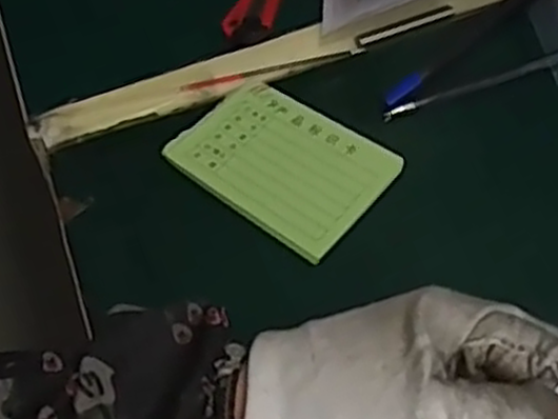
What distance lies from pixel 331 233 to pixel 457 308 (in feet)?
0.35

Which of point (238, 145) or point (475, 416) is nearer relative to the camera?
point (475, 416)

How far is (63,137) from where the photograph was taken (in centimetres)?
42.0

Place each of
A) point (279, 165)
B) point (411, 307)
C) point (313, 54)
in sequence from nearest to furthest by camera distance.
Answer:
point (411, 307)
point (279, 165)
point (313, 54)

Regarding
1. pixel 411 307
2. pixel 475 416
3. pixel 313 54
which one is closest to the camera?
pixel 475 416

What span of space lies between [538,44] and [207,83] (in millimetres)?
178

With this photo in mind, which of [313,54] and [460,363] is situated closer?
[460,363]

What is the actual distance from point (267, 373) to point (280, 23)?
0.796 feet

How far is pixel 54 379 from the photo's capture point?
0.922 ft

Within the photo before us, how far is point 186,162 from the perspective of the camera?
0.40 m

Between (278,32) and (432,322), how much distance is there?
237 millimetres

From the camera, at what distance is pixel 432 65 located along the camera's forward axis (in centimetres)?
42.1

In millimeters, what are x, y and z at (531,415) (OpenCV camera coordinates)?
(74, 60, 240)

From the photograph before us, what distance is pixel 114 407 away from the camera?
27.2 centimetres

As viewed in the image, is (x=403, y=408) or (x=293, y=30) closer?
(x=403, y=408)

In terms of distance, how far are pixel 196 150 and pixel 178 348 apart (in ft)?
0.46

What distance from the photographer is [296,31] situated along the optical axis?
0.45 meters

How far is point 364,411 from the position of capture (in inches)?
9.76

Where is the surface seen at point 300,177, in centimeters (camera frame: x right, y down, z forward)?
(1.0, -1.5, 38.5)

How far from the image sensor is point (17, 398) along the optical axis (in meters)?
0.28

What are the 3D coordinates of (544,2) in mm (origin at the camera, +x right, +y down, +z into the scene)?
(150, -117, 447)

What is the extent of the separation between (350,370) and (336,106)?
187mm

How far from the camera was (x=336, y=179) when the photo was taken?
381 mm
